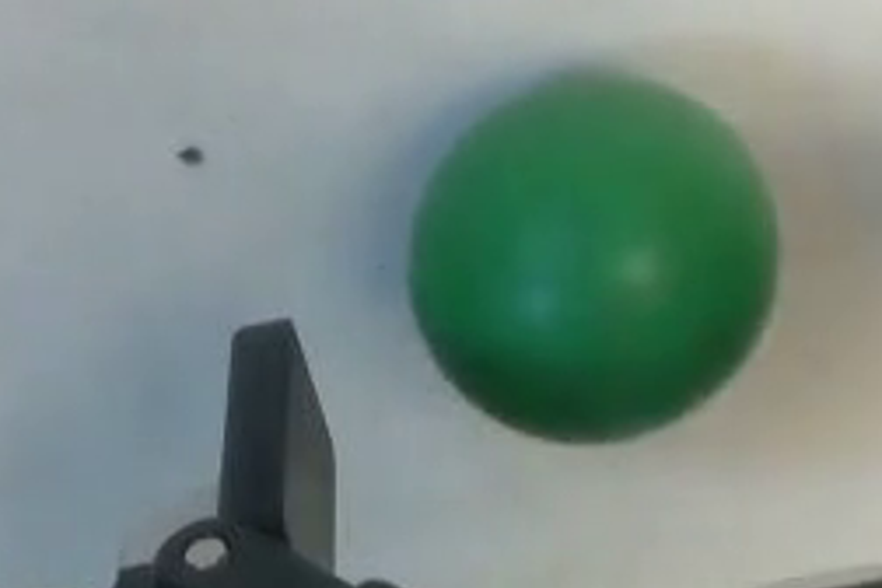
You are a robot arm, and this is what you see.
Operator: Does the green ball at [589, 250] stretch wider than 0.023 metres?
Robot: Yes.
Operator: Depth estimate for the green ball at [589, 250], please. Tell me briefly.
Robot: From the lens, the green ball at [589, 250] is about 9.3 inches away.
